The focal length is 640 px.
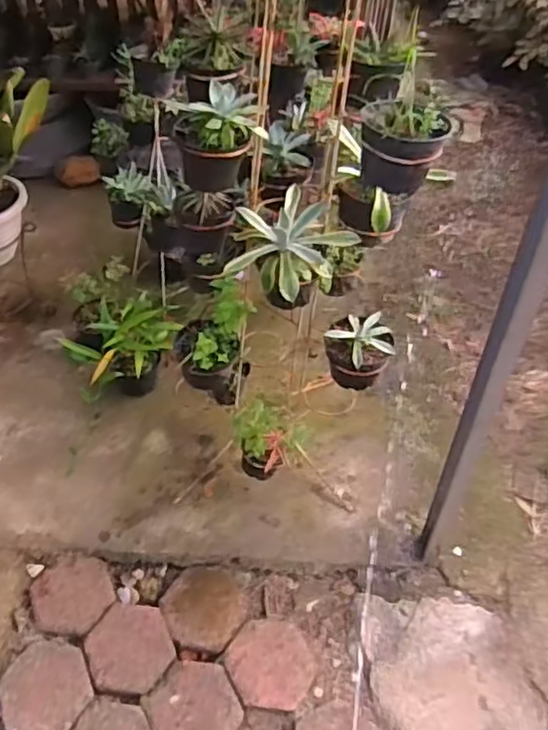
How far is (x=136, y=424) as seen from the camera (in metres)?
1.928

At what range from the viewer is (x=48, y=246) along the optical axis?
2.578 metres

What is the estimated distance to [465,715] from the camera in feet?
4.808

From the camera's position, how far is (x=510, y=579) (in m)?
1.678

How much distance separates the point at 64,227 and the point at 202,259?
1.401 m

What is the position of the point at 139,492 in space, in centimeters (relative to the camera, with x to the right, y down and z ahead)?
(-37.9, 35.4, 175.9)

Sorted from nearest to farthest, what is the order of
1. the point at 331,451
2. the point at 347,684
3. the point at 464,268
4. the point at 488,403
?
the point at 488,403 < the point at 347,684 < the point at 331,451 < the point at 464,268

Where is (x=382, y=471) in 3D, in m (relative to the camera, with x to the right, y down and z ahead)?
(0.294, 0.293, 1.853)

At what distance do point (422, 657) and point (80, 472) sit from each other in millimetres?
980

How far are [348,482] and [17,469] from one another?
0.935 meters

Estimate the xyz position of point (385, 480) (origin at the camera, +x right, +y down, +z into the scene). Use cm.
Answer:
(29.7, 31.5, 183.7)

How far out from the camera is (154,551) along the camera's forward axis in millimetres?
1661

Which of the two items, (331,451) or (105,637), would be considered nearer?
(105,637)

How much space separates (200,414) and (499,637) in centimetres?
96.3

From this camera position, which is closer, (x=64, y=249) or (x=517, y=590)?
(x=517, y=590)

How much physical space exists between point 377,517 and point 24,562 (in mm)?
931

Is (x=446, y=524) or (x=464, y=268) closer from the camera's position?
(x=446, y=524)

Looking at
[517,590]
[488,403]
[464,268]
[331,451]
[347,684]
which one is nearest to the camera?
[488,403]

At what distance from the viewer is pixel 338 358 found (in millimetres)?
1441

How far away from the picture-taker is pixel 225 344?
1405 mm

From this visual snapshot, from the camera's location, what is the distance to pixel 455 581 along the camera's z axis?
1.678 metres

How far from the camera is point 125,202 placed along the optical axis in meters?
1.795

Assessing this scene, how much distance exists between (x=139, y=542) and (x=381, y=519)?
0.646m
